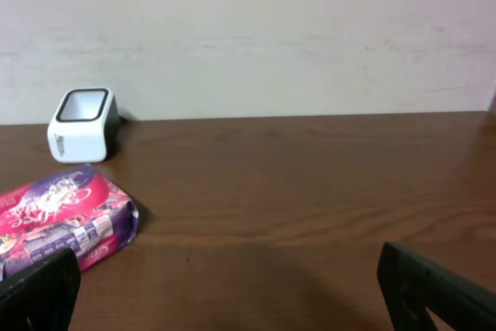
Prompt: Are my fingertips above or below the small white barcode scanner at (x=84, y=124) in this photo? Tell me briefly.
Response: The fingertips appear below the small white barcode scanner at (x=84, y=124) in the photo.

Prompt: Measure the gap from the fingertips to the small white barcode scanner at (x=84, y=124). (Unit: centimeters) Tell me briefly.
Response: Around 41.7 cm, I'd say.

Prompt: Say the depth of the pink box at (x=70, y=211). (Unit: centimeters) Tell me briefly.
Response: About 28.7 cm.

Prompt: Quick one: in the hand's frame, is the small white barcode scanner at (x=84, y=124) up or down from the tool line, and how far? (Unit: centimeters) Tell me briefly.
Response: The gripper should go 5.9 cm down.

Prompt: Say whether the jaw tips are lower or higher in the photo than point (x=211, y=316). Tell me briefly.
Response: In the photo, the jaw tips appear higher than point (x=211, y=316).

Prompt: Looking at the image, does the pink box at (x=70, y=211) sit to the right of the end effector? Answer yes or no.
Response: No

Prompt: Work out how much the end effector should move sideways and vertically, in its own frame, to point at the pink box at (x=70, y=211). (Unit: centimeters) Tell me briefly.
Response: Shift 14.9 cm left and 8.9 cm down.

